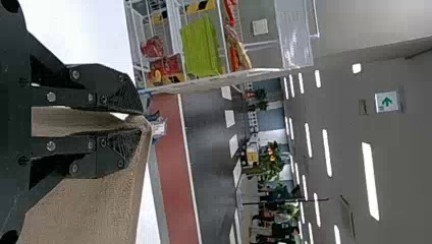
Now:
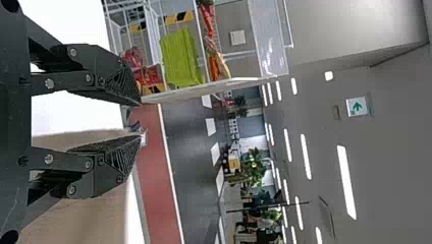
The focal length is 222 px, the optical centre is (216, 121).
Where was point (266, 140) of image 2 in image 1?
[286, 134]
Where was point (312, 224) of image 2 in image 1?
[330, 222]
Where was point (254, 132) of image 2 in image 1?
[273, 126]
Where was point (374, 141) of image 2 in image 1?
[404, 140]
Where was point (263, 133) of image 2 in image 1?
[283, 127]
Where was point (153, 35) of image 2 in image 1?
[174, 24]
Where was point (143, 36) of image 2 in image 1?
[164, 25]
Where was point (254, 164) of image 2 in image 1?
[272, 157]
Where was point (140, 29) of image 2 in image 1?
[161, 19]
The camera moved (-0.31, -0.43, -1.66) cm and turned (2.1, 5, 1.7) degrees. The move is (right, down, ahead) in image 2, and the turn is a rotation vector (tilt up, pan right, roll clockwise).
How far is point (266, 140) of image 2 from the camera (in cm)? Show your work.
Same point in image 1: (286, 134)
Lens distortion: small
Corrected for the turn = (286, 134) rotated by (-2.1, -5, -1.7) degrees = (266, 140)
Shift in x = 266 - 266 = 0 px, too small to triangulate
Depth ≈ 962.2 cm
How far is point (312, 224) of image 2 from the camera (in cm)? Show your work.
Same point in image 1: (330, 222)
Lens distortion: small
Corrected for the turn = (330, 222) rotated by (-2.1, -5, -1.7) degrees = (311, 225)
Shift in x = 311 - 312 = -1 px, too small to triangulate
Depth ≈ 655.6 cm
